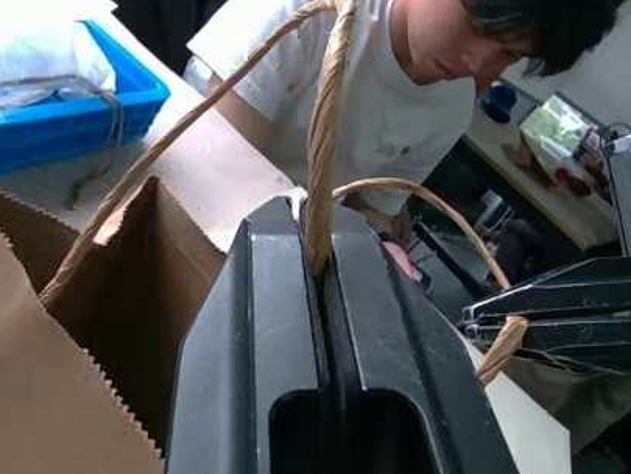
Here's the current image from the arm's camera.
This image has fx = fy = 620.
Input: the spot at (402, 119) or the spot at (0, 309) nearer to camera
A. the spot at (0, 309)
B. the spot at (402, 119)
Output: A
Input: How far away from the viewer does the spot at (477, 382) sit?
A. 141 mm
B. 67 mm
Output: B
Input: Depth of the spot at (446, 332) from the viewer?
A. 38 mm
B. 71 mm
Output: B
Input: Estimate the true distance between the spot at (446, 332) and the spot at (0, 309).
A. 225 mm
B. 115 mm
Output: B
Input: Report the depth value at the spot at (401, 131).
A. 601 mm
B. 922 mm
Output: B
Input: In this picture, how far from the camera is the spot at (268, 191)?
A. 676 mm
B. 1273 mm
Output: A
